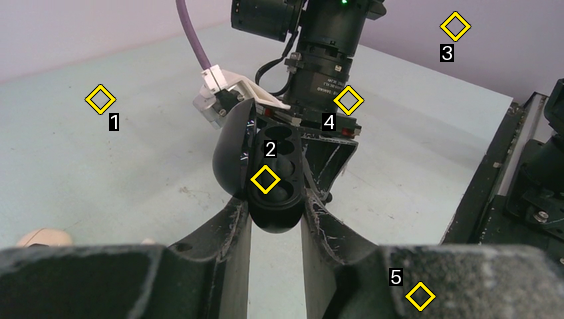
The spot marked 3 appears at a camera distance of 630 mm.
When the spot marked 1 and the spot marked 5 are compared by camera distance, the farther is the spot marked 1.
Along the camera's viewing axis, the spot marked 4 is 537 mm out.
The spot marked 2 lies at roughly 119 mm from the camera.
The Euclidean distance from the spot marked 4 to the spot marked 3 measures 332 mm.
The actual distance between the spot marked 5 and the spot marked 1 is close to 576 mm.
